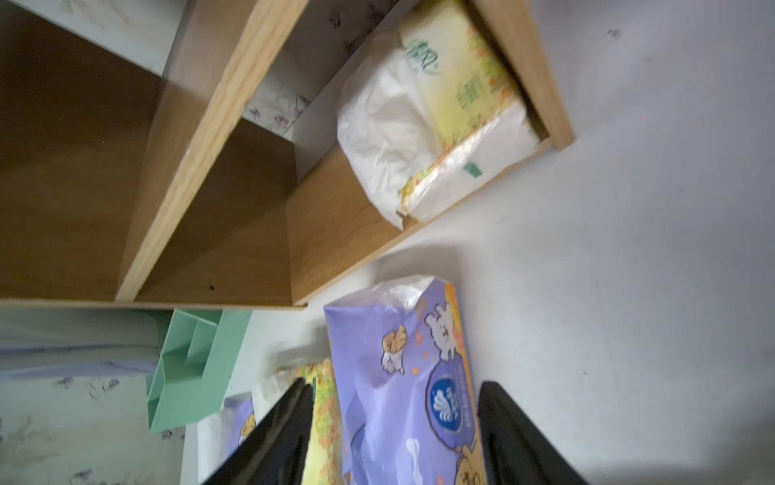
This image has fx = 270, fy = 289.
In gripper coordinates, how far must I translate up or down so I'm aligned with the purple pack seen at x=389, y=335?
Down by 0.043 m
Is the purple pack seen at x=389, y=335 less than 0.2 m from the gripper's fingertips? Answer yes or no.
Yes
